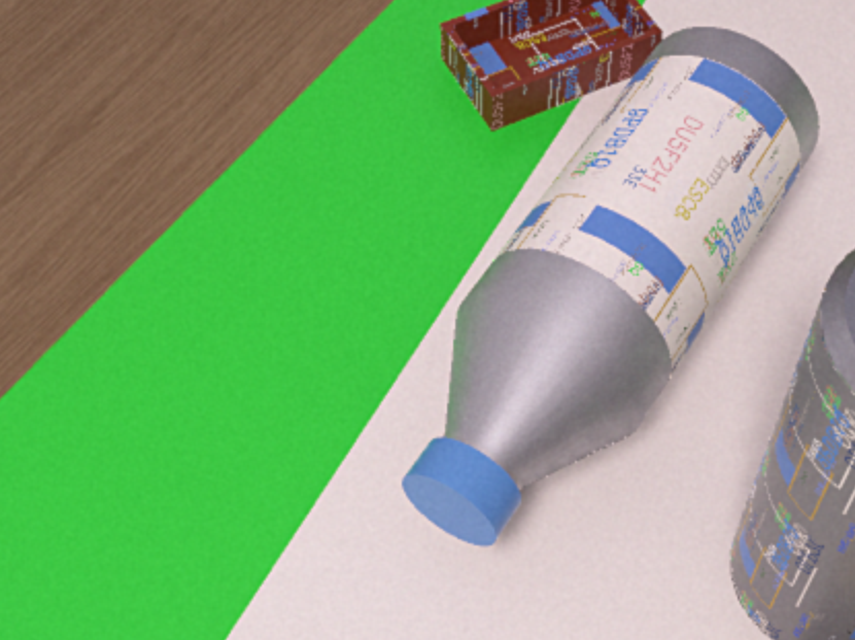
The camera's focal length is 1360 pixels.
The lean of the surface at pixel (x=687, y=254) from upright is 47 degrees.
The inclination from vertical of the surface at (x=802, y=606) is 0 degrees.
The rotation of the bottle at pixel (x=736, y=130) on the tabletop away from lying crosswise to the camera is 57 degrees.
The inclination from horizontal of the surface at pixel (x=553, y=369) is 33 degrees.
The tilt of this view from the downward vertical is 34 degrees.
